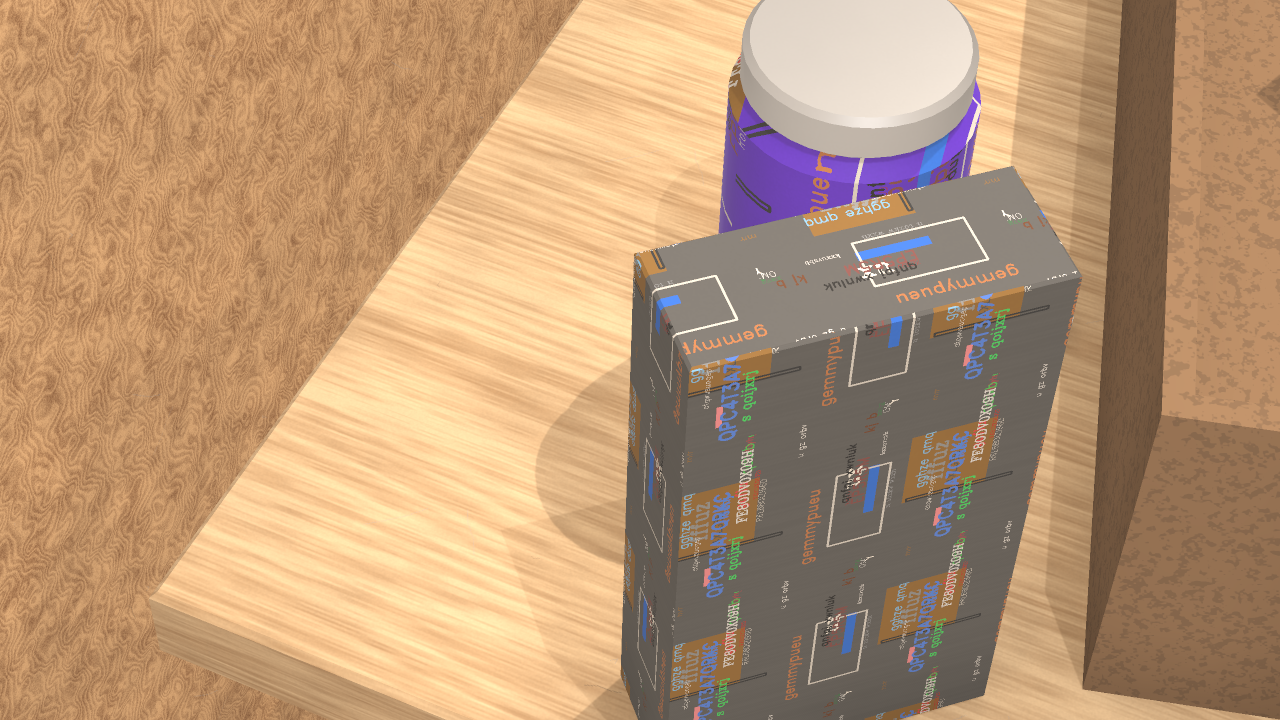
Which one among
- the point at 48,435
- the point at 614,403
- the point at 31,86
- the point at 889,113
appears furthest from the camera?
the point at 48,435

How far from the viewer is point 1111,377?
28.56 inches

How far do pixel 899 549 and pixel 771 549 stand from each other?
0.04m

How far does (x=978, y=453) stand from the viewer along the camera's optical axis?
0.59 metres

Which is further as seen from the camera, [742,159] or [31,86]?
[31,86]

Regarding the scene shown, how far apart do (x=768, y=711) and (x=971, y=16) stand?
32.0 centimetres

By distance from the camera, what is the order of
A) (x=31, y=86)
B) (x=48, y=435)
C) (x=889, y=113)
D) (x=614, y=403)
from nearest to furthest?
1. (x=889, y=113)
2. (x=614, y=403)
3. (x=31, y=86)
4. (x=48, y=435)

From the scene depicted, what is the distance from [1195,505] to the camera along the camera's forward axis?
24.26 inches

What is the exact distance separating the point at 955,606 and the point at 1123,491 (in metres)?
0.06

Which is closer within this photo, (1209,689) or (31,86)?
(1209,689)

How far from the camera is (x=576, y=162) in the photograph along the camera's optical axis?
0.82m

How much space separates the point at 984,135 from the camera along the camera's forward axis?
2.721 feet

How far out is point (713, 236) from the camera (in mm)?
556

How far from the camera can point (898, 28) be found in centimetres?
67.4

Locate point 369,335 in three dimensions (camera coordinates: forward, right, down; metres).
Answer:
(0.763, -0.084, -0.008)

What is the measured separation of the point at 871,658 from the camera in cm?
64.5

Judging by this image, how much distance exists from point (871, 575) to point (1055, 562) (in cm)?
11.6

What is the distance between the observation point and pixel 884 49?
0.67 m

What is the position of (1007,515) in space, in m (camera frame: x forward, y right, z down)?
(0.615, 0.092, 0.039)

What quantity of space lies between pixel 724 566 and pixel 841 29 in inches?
6.57

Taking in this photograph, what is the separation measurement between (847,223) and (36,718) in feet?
1.82

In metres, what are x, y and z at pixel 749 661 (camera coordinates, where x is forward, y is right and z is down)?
(0.626, 0.028, 0.077)
